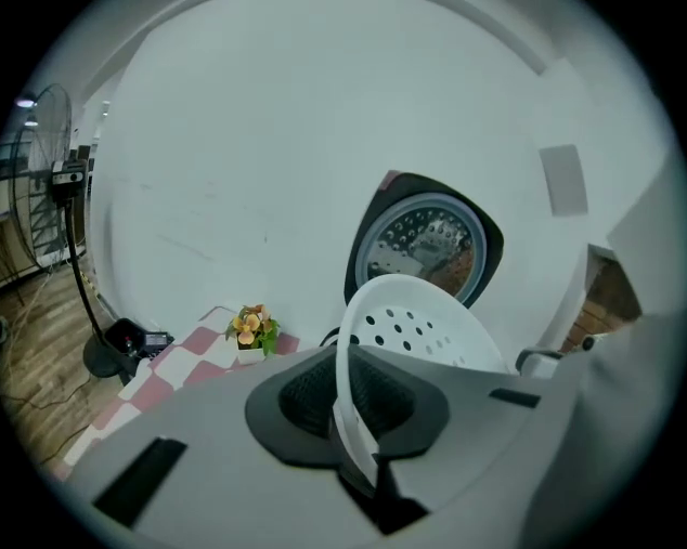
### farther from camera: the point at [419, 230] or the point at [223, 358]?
the point at [223, 358]

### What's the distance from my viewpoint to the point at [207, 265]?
around 407 mm

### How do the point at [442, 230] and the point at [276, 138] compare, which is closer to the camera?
the point at [442, 230]

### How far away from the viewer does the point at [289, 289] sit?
around 423 mm

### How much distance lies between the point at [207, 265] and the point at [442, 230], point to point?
around 592 mm

